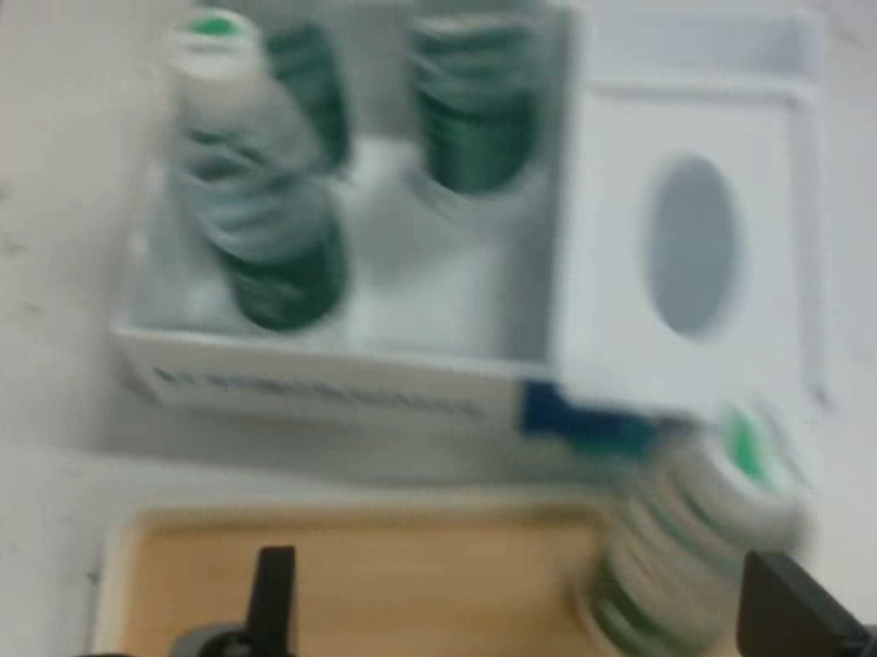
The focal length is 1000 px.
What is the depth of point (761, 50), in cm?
47.5
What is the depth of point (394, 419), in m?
0.470
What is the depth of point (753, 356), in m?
0.405
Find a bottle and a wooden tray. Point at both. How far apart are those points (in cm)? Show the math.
Bottle: pixel (260, 207), depth ≈ 39.9 cm
Wooden tray: pixel (437, 596), depth ≈ 43.2 cm
Offset in the image plane ≈ 17.8 cm
Depth offset = 43.2 - 39.9 = 3.3 cm
Total distance = √(offset in the image plane² + depth offset²) = √(17.8² + 3.3²) = 18.1 cm
